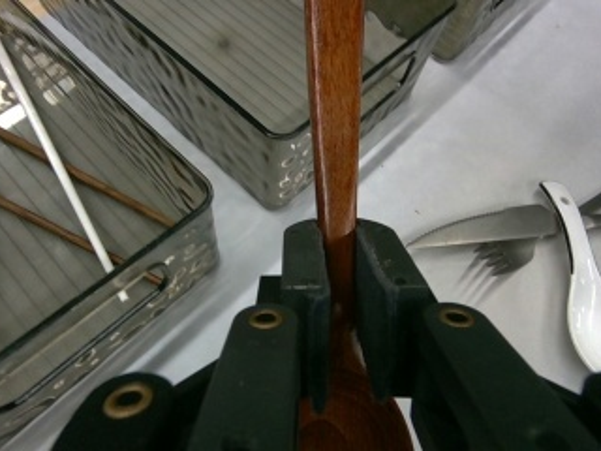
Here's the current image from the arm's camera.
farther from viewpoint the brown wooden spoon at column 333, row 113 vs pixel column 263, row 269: pixel column 263, row 269
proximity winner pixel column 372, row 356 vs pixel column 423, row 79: pixel column 372, row 356
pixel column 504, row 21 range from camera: 35.3 centimetres
